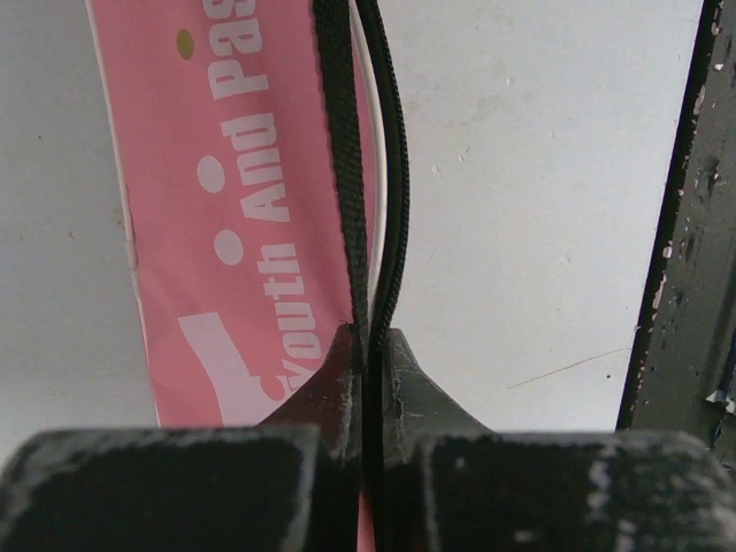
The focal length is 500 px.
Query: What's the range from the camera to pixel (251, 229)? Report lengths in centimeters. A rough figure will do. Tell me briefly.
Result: Pixel (251, 229) appears at a camera distance of 17 cm.
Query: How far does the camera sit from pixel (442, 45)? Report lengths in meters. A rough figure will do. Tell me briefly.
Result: From the viewpoint of this photo, pixel (442, 45) is 0.22 m away.
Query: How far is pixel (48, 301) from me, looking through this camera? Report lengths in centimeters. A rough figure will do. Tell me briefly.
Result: The camera is separated from pixel (48, 301) by 23 cm.
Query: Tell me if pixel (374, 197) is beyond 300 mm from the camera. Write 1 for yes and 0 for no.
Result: 0
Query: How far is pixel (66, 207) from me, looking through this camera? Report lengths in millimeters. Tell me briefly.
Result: Pixel (66, 207) is at a depth of 217 mm.
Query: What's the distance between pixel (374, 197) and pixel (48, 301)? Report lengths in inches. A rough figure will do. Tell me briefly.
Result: A straight line from pixel (374, 197) to pixel (48, 301) would be 7 in long.
